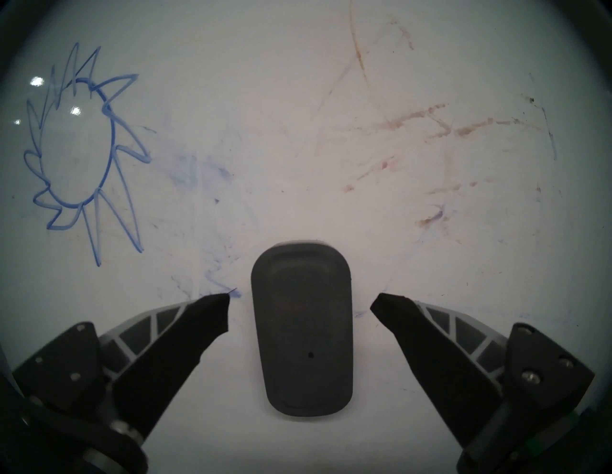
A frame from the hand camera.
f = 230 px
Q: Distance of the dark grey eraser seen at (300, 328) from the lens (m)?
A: About 0.14 meters.
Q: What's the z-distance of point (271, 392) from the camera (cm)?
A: 15 centimeters, roughly.
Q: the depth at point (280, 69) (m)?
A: The camera is 0.13 meters from point (280, 69).
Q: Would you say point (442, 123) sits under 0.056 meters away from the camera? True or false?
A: false
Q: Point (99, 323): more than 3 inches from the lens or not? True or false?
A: true
